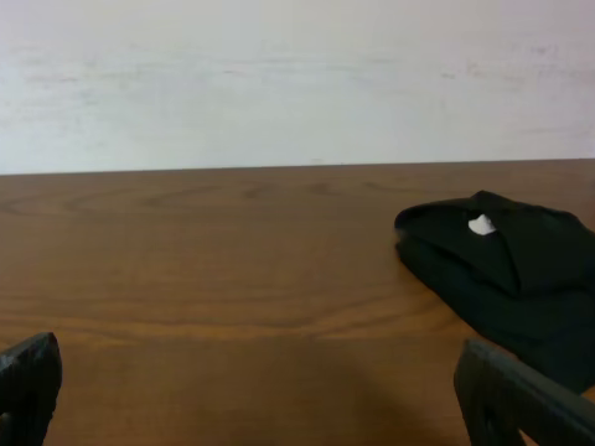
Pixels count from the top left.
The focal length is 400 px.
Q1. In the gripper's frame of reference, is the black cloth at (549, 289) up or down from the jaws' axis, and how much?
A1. down by 9.4 centimeters

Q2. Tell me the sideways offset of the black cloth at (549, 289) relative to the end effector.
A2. right by 21.1 centimeters

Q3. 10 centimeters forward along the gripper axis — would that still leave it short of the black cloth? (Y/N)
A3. Y

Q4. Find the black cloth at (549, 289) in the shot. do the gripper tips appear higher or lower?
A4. lower

